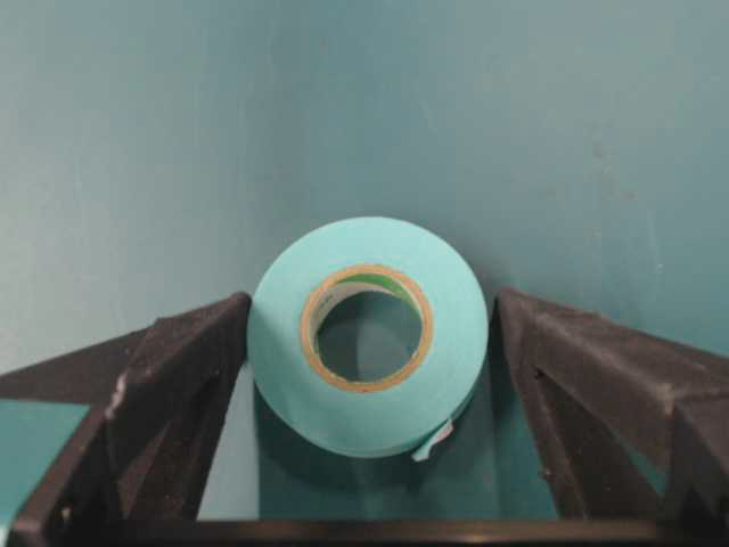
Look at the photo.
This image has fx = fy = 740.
Which is more close to camera, point [627, 389] or the tape near [279, 343]? point [627, 389]
Can you tell how far point [370, 98] is from the camera? 0.198 m
For my depth test, please say which of point [565, 132] and point [559, 411] is the farther object. point [565, 132]
